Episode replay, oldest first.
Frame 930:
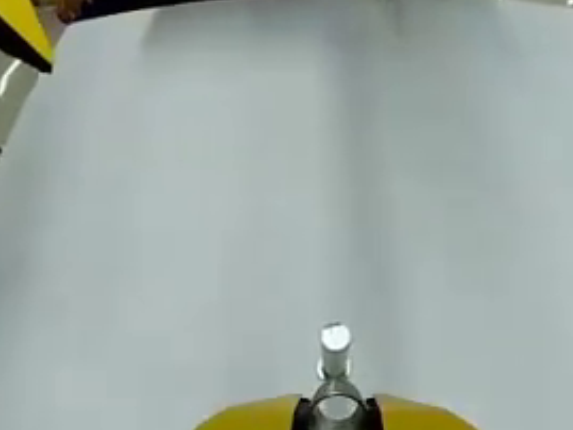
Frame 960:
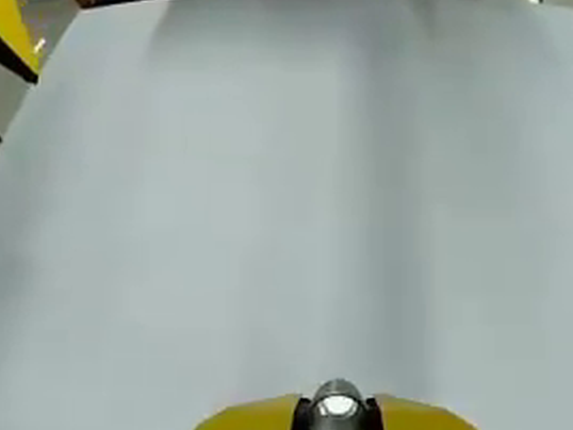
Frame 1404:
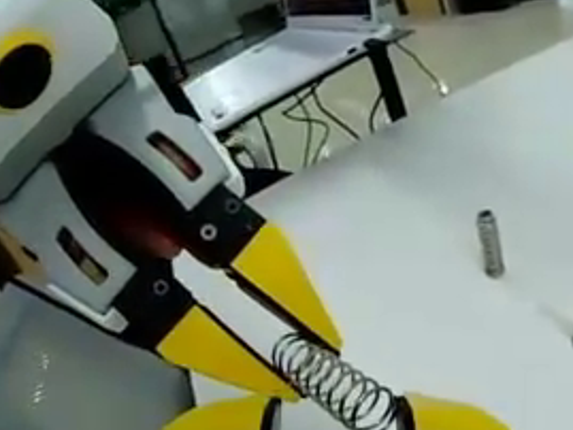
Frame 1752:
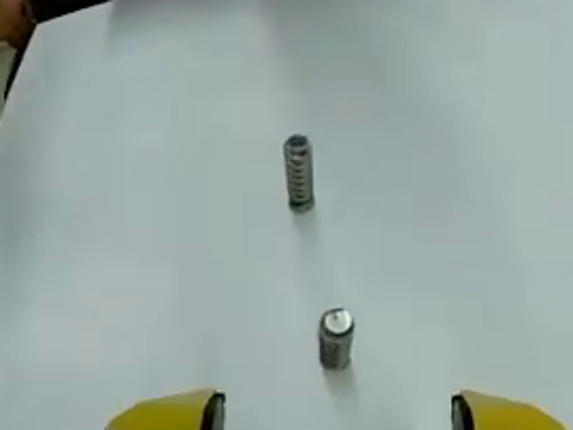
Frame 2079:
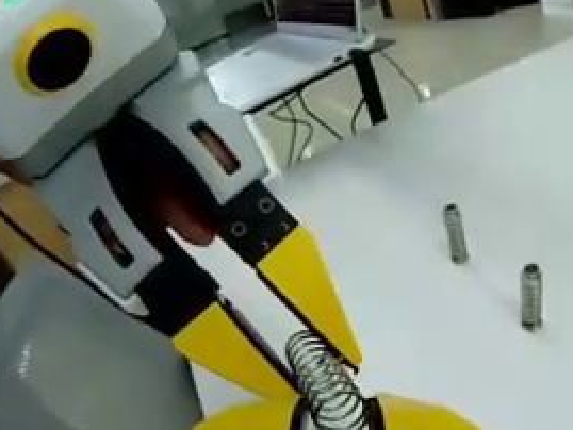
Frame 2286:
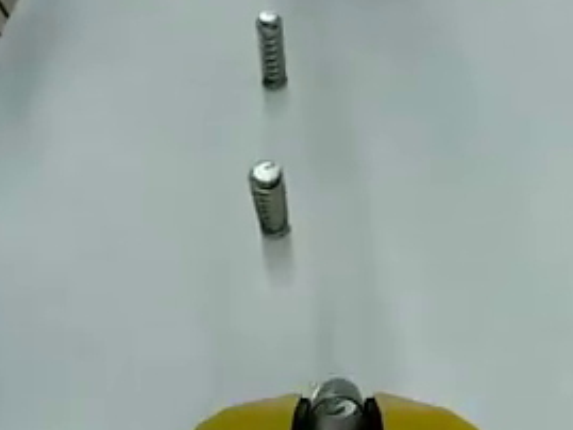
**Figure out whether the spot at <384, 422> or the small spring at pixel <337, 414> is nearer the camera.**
The spot at <384, 422> is closer to the camera.

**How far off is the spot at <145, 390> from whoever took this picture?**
Its depth is about 20.8 centimetres.

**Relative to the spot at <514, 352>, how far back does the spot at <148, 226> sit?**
It's 4.2 centimetres deeper.

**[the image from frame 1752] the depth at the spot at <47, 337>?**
It's roughly 24.5 centimetres from the lens.

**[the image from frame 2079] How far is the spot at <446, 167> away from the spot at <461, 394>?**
About 32.2 centimetres.

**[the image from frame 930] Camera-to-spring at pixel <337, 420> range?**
I'd say 11.1 centimetres.

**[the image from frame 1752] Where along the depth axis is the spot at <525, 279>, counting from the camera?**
The spot at <525, 279> sits about 24.9 centimetres away.

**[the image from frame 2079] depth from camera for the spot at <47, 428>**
Around 25.6 centimetres.

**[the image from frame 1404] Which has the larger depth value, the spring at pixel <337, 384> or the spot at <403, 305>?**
That would be the spot at <403, 305>.

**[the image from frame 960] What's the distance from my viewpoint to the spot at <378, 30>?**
I'd estimate 33.9 centimetres.

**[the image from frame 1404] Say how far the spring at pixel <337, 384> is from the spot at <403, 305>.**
Close to 22.7 centimetres.

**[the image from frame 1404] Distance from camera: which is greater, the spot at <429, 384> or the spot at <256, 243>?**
It would be the spot at <429, 384>.

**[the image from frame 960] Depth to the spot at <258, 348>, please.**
Its depth is about 21.2 centimetres.

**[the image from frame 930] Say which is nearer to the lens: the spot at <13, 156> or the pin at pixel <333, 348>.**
The pin at pixel <333, 348>.

